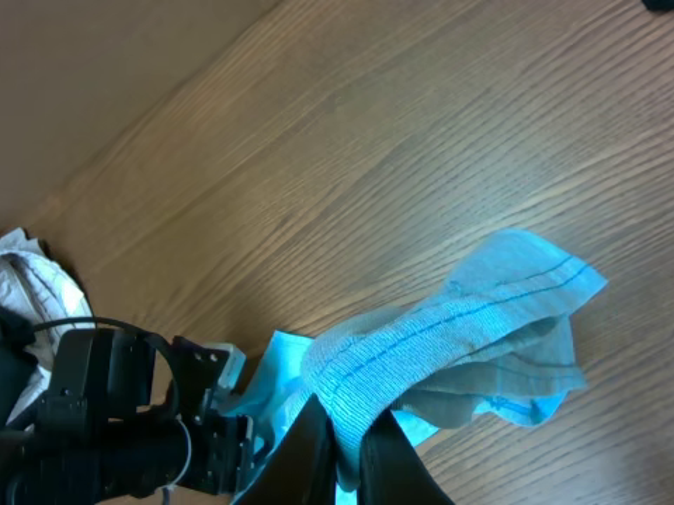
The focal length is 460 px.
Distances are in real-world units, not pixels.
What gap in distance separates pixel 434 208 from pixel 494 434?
0.765 feet

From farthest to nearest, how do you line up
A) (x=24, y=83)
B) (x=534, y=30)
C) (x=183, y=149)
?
(x=183, y=149) > (x=24, y=83) > (x=534, y=30)

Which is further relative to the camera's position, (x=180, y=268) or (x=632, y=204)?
(x=180, y=268)

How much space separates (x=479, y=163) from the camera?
0.47 meters

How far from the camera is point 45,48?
0.49 m

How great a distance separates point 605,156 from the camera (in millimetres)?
420

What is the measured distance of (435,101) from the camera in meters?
0.49

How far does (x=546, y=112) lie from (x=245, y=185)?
354 mm

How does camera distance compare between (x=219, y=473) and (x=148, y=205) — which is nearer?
(x=219, y=473)

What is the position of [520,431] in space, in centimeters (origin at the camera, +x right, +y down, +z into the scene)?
(17.5, 17.1, 43.1)

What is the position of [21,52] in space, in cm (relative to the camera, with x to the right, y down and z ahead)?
(-33.3, -21.1, 48.1)

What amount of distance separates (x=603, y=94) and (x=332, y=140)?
281 millimetres

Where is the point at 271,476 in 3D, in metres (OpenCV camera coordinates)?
(-0.009, 0.030, 0.060)

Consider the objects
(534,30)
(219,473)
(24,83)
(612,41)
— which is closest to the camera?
(219,473)

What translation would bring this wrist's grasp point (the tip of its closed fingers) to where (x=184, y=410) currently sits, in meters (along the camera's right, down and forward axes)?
(-0.135, 0.105, 0.308)

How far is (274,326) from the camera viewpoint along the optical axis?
545 millimetres

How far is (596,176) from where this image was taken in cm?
42.2

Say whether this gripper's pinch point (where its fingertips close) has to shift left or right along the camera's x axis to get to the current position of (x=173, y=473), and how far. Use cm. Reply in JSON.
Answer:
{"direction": "left", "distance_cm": 13.5}

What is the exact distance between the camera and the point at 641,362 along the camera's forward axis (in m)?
0.40

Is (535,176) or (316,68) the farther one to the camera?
(316,68)

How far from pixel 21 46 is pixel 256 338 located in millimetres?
402

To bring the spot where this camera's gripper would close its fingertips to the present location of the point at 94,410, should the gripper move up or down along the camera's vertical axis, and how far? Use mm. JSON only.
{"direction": "down", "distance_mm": 76}

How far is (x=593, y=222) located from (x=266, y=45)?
1.438 feet

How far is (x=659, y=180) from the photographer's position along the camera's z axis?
40.1 cm

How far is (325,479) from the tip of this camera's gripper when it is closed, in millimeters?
25

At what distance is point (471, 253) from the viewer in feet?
1.48

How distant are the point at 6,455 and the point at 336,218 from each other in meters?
0.36
